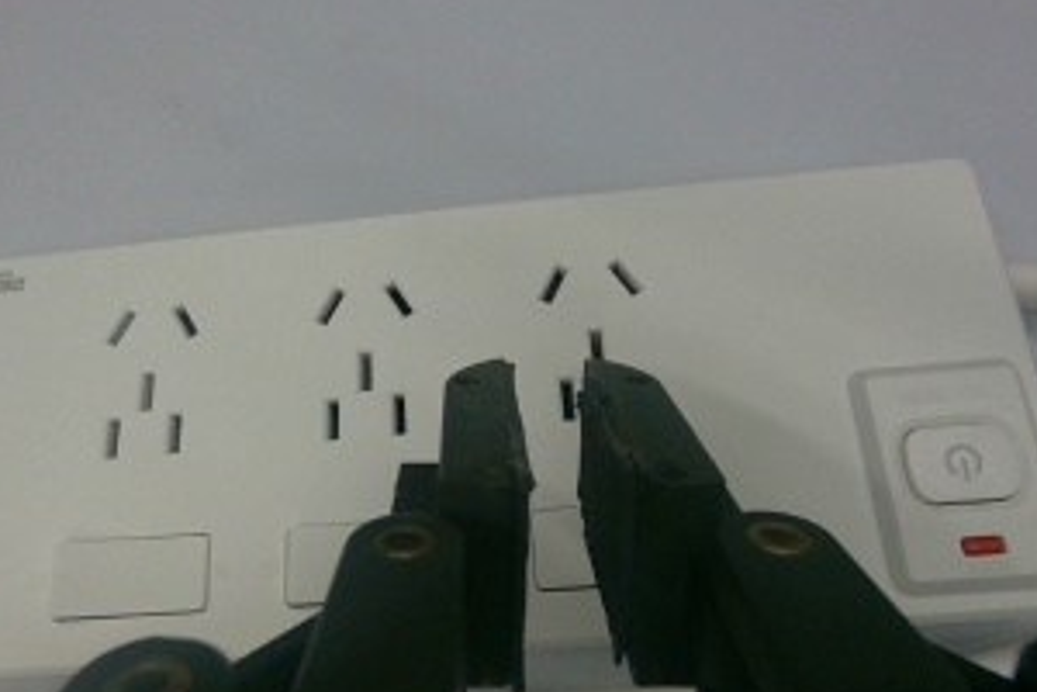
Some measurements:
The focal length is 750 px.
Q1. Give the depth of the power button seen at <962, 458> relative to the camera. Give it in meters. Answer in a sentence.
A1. The power button seen at <962, 458> has a depth from the camera of 0.125m.

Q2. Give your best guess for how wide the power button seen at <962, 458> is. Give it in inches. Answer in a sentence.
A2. From the image, the width of the power button seen at <962, 458> is estimated at 0.7in.

